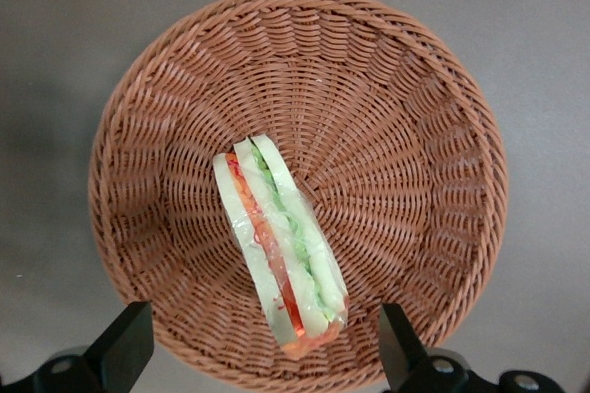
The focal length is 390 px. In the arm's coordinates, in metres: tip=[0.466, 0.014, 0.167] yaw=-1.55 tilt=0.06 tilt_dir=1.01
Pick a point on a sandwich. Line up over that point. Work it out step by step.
Sandwich: at (281, 240)
Spot straight below the gripper: (282, 259)
Offset right in the image ≈ -0.001 m
Offset up in the image ≈ 0.008 m
Image right, in the arm's axes = (cos(yaw), sin(yaw)) = (cos(-1.55), sin(-1.55)) = (0.021, -1.000)
Image up, in the arm's axes = (-sin(yaw), cos(yaw)) = (1.000, 0.021)
Move = offset right · image right + offset up · image up = -0.001 · (0.021, -1.000) + 0.008 · (1.000, 0.021) = (0.008, 0.001) m
New position = tip + move = (0.466, 0.014) + (0.008, 0.001) = (0.474, 0.015) m
Length of the move = √(0.008² + 0.001²) = 0.008 m
Already lined up (within 0.02 m)? 0.008 < 0.02, so yes
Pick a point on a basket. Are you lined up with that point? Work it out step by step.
Basket: at (405, 140)
Spot straight below the gripper: (282, 259)
Offset right in the image ≈ 0.088 m
Offset up in the image ≈ 0.067 m
Image right, in the arm's axes = (cos(yaw), sin(yaw)) = (cos(-1.55), sin(-1.55)) = (0.021, -1.000)
Image up, in the arm's axes = (-sin(yaw), cos(yaw)) = (1.000, 0.021)
Move = offset right · image right + offset up · image up = 0.088 · (0.021, -1.000) + 0.067 · (1.000, 0.021) = (0.069, -0.087) m
New position = tip + move = (0.466, 0.014) + (0.069, -0.087) = (0.535, -0.073) m
Length of the move = √(0.069² + (-0.087)²) = 0.111 m
Lined up (within 0.02 m)? 0.111 ≥ 0.02, so no
